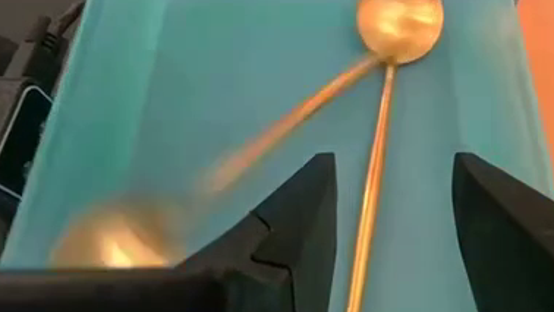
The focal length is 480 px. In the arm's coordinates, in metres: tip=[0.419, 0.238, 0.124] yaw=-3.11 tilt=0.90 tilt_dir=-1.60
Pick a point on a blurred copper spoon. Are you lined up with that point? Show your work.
Blurred copper spoon: at (241, 156)
Going straight down, the gripper lands at: (353, 282)
Offset right in the image ≈ -0.055 m
Offset up in the image ≈ 0.059 m
Image right, in the arm's axes = (cos(yaw), sin(yaw)) = (cos(-3.11), sin(-3.11)) = (-1.000, -0.032)
Image up, in the arm's axes = (-sin(yaw), cos(yaw)) = (0.032, -1.000)
Move = offset right × image right + offset up × image up = -0.055 × (-1.000, -0.032) + 0.059 × (0.032, -1.000) = (0.057, -0.057) m
Target = tip + move = (0.419, 0.238) + (0.057, -0.057) = (0.476, 0.181) m
Distance to move = √(0.057² + (-0.057)²) = 0.081 m
Lined up (within 0.02 m)? 0.081 ≥ 0.02, so no
